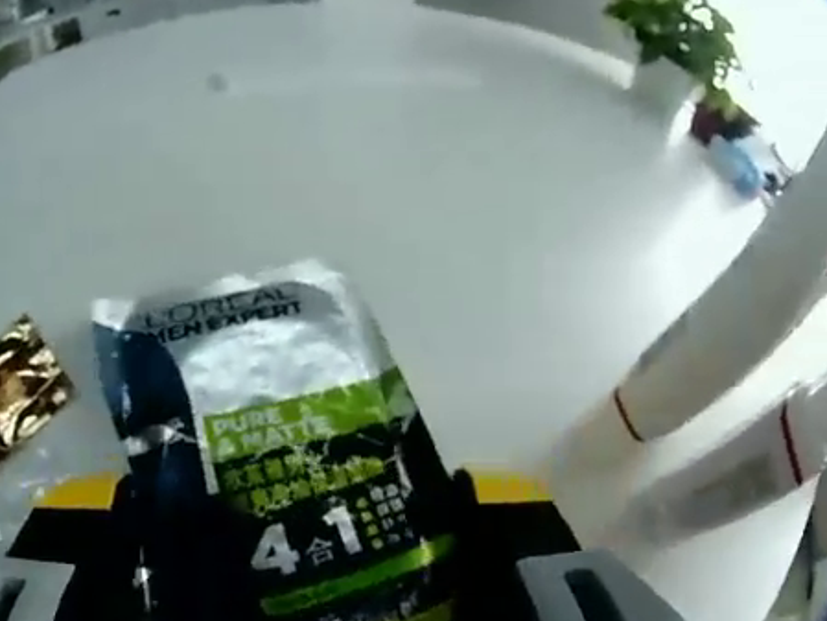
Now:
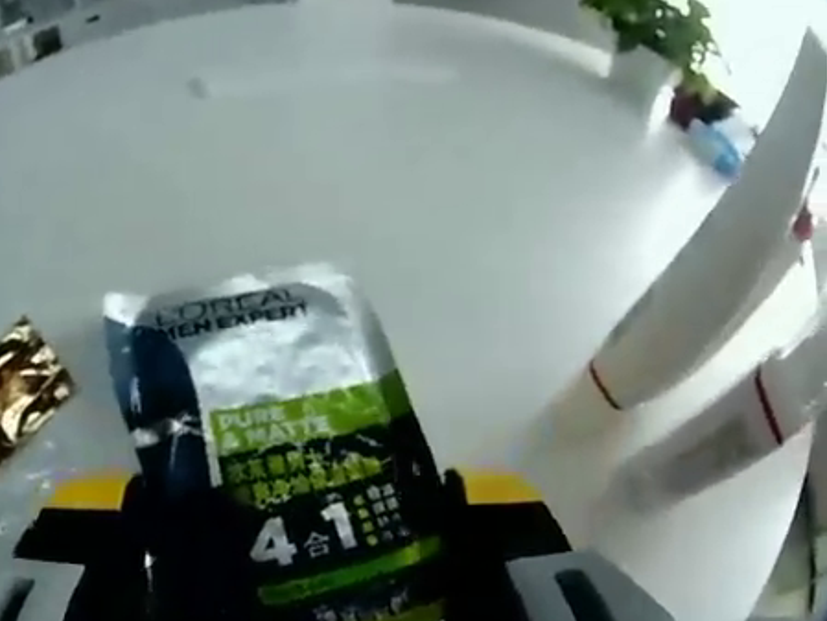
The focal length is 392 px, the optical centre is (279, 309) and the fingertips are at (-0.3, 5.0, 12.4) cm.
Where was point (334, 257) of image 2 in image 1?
[343, 260]
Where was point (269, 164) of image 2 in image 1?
[283, 164]
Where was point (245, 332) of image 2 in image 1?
[238, 333]
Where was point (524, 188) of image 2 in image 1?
[543, 200]
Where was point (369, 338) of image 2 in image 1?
[366, 335]
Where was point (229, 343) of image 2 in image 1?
[221, 345]
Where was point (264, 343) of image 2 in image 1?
[257, 343]
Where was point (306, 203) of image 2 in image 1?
[318, 204]
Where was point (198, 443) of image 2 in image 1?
[191, 450]
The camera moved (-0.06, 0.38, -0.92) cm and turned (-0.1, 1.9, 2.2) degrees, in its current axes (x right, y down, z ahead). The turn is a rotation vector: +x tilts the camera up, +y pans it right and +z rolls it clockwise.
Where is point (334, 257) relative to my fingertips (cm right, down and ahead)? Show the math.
Match in image 1: (343, 260)
Lens distortion: small
Without the rotation = (343, 260) rotated by (0.1, -1.9, -2.2) degrees = (328, 257)
Shift in x = 328 - 334 = -6 px, too small to triangulate
Depth by eye ~ 18.8 cm
Right of the camera = (x - centre x) * depth / focal length = (334 - 279) * 18.8 / 392 = 2.6 cm
Down from the camera = (y - centre y) * depth / focal length = (257 - 309) * 18.8 / 392 = -2.5 cm
Offset = (right, down, depth) - fingertips = (2.6, -2.5, 18.8) - (-0.3, 5.0, 12.4) = (2.9, -7.5, 6.4) cm
Between the fingers? no
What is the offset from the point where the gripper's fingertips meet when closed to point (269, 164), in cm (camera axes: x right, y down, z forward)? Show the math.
Match in image 1: (283, 164)
Lens distortion: small
Without the rotation = (283, 164) rotated by (0.1, -1.9, -2.2) degrees = (264, 163)
Shift in x = 264 - 269 = -5 px, too small to triangulate
Depth by eye ~ 24.2 cm
Right of the camera ~ -0.7 cm
Down from the camera ~ -9.4 cm
Offset = (right, down, depth) - fingertips = (-0.7, -9.4, 24.2) - (-0.3, 5.0, 12.4) = (-0.4, -14.4, 11.8) cm
Between the fingers? no
